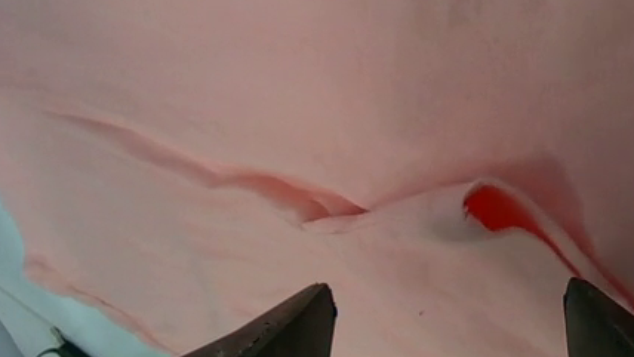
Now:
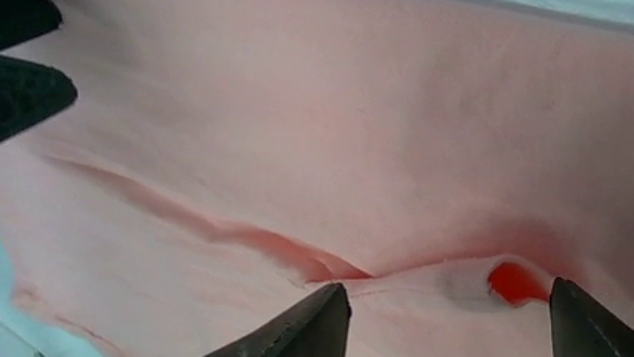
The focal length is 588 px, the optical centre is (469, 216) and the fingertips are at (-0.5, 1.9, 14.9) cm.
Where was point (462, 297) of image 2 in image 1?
[451, 226]
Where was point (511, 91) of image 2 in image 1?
out of view
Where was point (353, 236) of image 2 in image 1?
[347, 169]
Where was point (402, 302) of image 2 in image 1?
[394, 235]
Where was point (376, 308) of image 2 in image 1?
[370, 243]
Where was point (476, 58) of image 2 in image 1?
out of view
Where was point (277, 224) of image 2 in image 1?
[274, 164]
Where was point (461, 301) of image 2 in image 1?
[450, 231]
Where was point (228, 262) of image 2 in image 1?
[229, 211]
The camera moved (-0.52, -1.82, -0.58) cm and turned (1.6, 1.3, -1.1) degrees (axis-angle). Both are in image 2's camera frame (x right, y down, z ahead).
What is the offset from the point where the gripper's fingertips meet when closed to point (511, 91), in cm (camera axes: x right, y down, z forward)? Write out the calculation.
Match in image 1: out of view, so can't triangulate
Estimated depth ≈ 14.6 cm
Right of the camera = (x − centre x) × depth / focal length = (511 − 469) × 14.6 / 588 = 1.0 cm
Down from the camera = (y − centre y) × depth / focal length = (91 − 216) × 14.6 / 588 = -3.1 cm
Offset = (right, down, depth) − fingertips = (1.0, -3.1, 14.6) − (-0.5, 1.9, 14.9) = (1.5, -5.0, -0.3) cm
If I closed now, would that point be between the fingertips? no
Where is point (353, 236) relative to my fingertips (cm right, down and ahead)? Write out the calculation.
Match in image 1: (347, 169)
Lens distortion: small
With the camera's turn undone = (347, 169) rotated by (-1.6, -1.3, 1.1) degrees = (334, 183)
Disparity in y = 183 − 236 = -53 px
Pixels from centre = 183 − 216 = -33 px
Depth = (focal length × move down − pixels from centre × move ahead) / disparity = (588 × (-1.82) − (-33) × (-0.58)) / (-53) = (-1070.16 − 19.14) / (-53) = -1089.3 / (-53) = 20.6 cm
Right of the camera = (x − centre x) × depth / focal length = (353 − 469) × 20.6 / 588 = -4.1 cm
Down from the camera = (y − centre y) × depth / focal length = (236 − 216) × 20.6 / 588 = 0.7 cm
Offset = (right, down, depth) − fingertips = (-4.1, 0.7, 20.6) − (-0.5, 1.9, 14.9) = (-3.6, -1.2, 5.7) cm
If I closed now, would that point be between the fingertips? no
